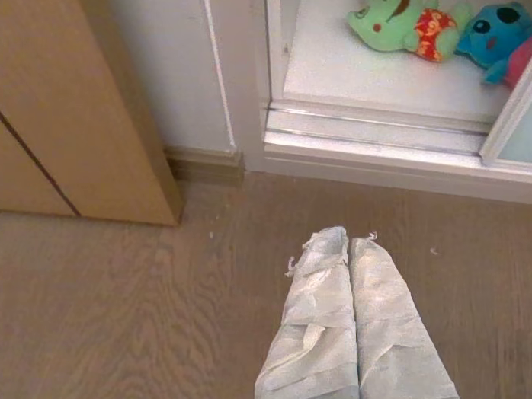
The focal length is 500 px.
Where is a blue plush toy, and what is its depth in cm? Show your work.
Pixel: (494, 34)
Opposite edges: (470, 21), (514, 51)
Size in pixels = sqrt((514 - 470)^2 + (51 - 21)^2) = 53 px
Real size: about 9.2 cm
Distance from the camera = focal length * real size / size in pixels = 500 * 9.2 / 53 = 86.8 cm
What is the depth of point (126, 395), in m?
0.723
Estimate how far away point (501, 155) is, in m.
0.793
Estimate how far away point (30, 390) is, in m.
0.725
